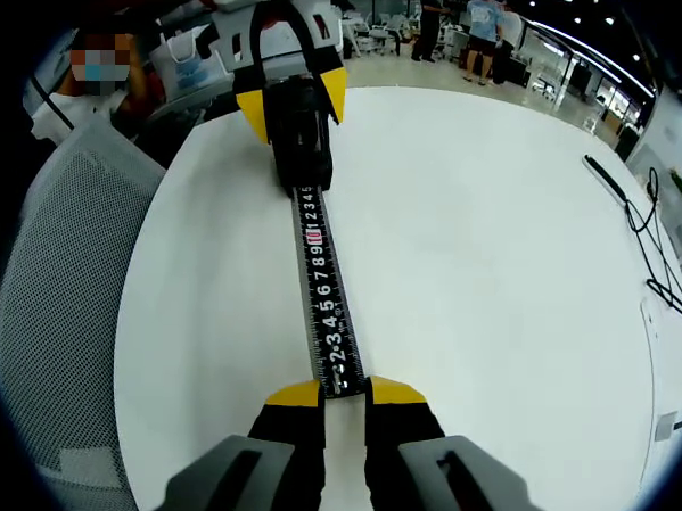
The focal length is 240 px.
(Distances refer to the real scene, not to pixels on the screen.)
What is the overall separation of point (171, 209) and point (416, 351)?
0.866 feet

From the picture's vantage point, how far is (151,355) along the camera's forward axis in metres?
0.132

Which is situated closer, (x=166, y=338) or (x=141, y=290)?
(x=166, y=338)

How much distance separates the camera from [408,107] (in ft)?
0.951

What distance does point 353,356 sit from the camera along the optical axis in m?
0.118

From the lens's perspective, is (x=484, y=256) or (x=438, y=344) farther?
(x=484, y=256)

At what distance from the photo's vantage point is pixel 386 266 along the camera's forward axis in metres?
0.161

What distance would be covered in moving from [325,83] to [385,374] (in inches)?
8.26

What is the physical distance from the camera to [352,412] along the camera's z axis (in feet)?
0.373

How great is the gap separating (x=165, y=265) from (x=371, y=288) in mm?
178

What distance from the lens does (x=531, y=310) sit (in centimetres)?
13.5

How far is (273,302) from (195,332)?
0.212ft

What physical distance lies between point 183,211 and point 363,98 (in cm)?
29.1

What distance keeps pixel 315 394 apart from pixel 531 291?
169mm

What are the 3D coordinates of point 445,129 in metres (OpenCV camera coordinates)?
(0.131, -0.163, 0.257)

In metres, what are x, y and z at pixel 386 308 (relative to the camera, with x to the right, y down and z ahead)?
(0.028, 0.033, 0.146)

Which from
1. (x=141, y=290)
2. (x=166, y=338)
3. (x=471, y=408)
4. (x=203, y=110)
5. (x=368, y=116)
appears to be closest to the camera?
(x=471, y=408)

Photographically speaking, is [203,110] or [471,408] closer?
[471,408]

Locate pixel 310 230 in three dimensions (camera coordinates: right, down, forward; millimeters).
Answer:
(-22, -18, 169)

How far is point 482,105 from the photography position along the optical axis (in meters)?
0.317

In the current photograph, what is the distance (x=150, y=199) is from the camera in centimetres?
24.2

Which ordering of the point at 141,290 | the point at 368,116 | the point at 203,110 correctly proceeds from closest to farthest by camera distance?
the point at 141,290
the point at 368,116
the point at 203,110

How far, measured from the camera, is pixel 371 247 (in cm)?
16.9
